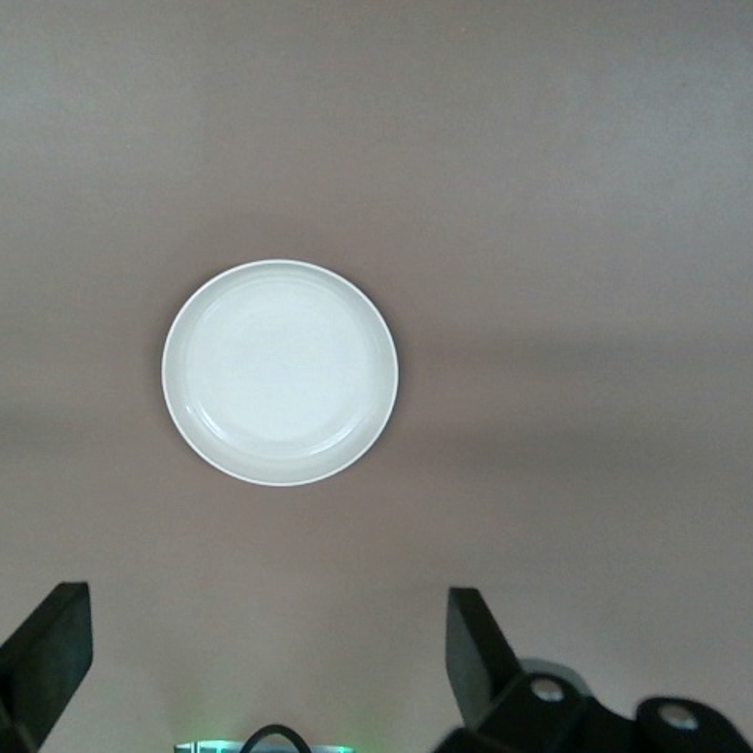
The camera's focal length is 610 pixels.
<question>The distance from the gripper fingertips to the beige plate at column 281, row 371 is what?</question>
<answer>37.1 cm</answer>
